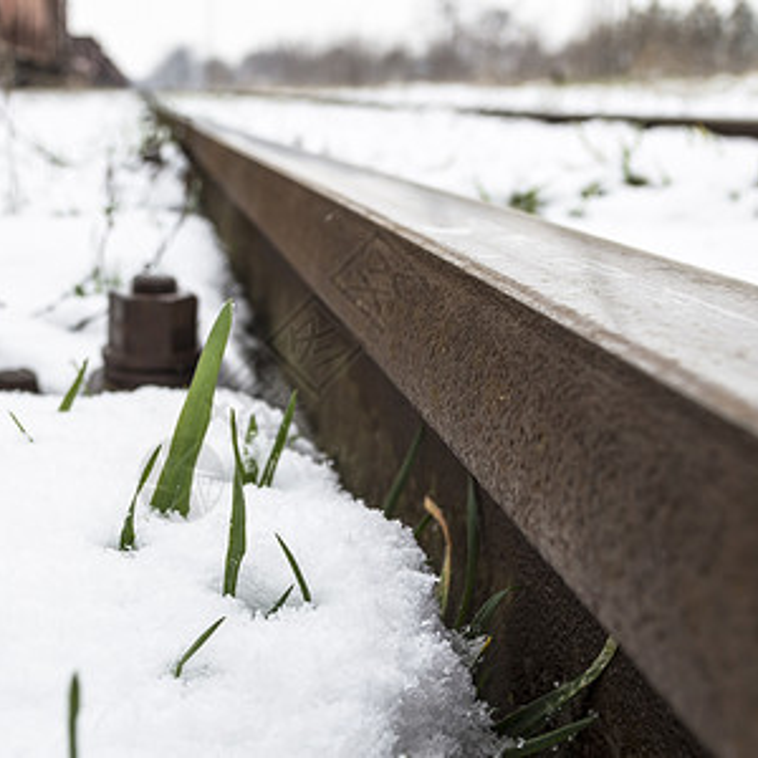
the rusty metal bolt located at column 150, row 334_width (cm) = 4.8
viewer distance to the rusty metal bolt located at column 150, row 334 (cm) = 79.6
